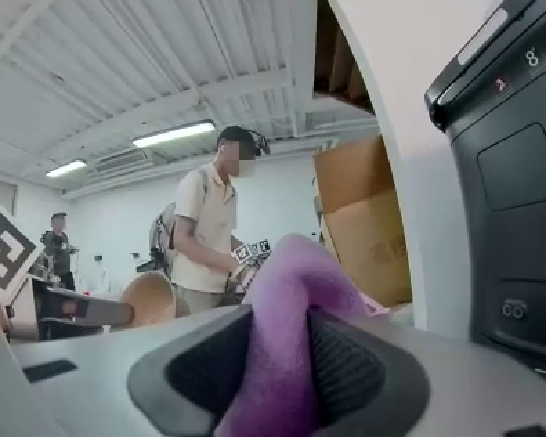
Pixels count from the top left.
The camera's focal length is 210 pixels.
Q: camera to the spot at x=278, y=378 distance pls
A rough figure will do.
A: Roughly 0.09 m from the viewpoint.
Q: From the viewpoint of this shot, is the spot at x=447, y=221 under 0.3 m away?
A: No
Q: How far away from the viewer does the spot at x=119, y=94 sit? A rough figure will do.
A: The depth is 1.95 m.
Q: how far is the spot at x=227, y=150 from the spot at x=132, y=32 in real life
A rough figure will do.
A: 1.71 m
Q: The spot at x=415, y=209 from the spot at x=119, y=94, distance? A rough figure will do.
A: Best guess: 3.06 m.
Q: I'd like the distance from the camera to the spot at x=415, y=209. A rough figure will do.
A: Close to 0.57 m.
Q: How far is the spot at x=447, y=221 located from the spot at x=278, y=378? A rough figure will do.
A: Best guess: 0.72 m.
